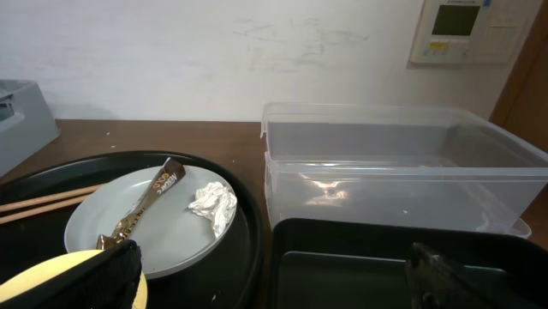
1. Check which of the plate at column 171, row 245 and point column 74, row 83 is farther from the camera.
point column 74, row 83
2. Can you tell me which is farther away, point column 452, row 184 or point column 38, row 16?
point column 38, row 16
3. Does point column 503, row 238 lie beyond 0.21 m of the camera? (yes/no)
yes
4. Work out whether point column 178, row 264 or point column 83, row 238 is the more distant one.
point column 83, row 238
